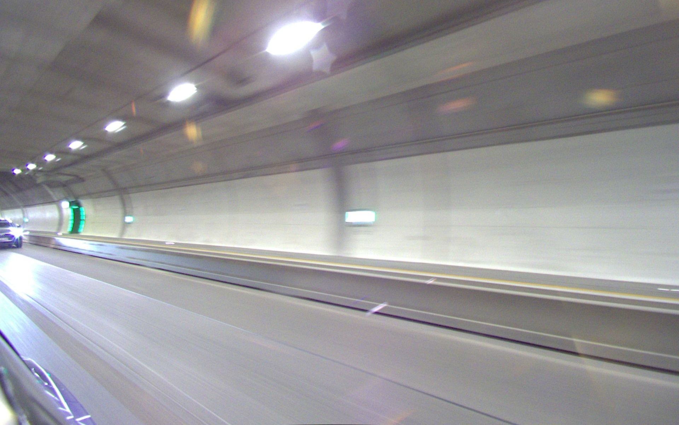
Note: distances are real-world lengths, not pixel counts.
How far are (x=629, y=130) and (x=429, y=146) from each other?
418 cm

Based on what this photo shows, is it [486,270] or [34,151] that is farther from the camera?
[34,151]

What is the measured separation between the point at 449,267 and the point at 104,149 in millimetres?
17272

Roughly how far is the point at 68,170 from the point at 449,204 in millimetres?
24640

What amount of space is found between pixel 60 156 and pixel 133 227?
6.10m

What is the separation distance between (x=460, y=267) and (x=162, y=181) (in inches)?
674

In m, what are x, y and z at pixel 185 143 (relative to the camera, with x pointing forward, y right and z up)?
(15.53, -6.54, 2.88)

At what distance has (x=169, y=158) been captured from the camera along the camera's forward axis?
18.0 m

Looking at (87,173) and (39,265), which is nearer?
(39,265)

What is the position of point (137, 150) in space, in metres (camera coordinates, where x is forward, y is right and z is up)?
(17.10, -9.54, 2.87)

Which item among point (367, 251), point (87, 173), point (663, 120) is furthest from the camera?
point (87, 173)

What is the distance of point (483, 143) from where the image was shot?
8664mm

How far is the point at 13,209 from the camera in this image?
53.4 m

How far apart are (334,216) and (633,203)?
7.92 meters

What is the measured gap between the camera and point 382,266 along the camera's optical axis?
997 cm

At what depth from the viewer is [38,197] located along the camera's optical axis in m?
41.2

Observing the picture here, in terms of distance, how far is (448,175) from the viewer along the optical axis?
9.48m

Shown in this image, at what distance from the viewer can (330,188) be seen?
12230mm

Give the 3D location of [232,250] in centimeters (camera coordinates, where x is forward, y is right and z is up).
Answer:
(1559, -450, -169)

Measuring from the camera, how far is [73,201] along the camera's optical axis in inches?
1238

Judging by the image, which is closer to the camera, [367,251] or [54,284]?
[54,284]

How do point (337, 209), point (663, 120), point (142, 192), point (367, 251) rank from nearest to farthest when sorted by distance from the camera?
1. point (663, 120)
2. point (367, 251)
3. point (337, 209)
4. point (142, 192)

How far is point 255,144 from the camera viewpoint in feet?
44.8
